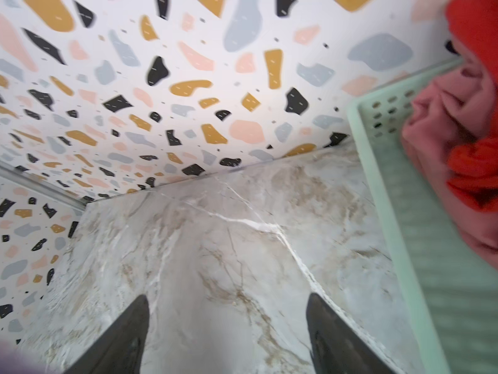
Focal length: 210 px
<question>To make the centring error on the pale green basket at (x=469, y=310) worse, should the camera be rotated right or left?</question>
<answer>left</answer>
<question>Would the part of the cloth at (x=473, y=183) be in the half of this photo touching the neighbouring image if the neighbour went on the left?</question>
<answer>no</answer>
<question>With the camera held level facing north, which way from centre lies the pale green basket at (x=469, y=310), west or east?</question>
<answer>east</answer>
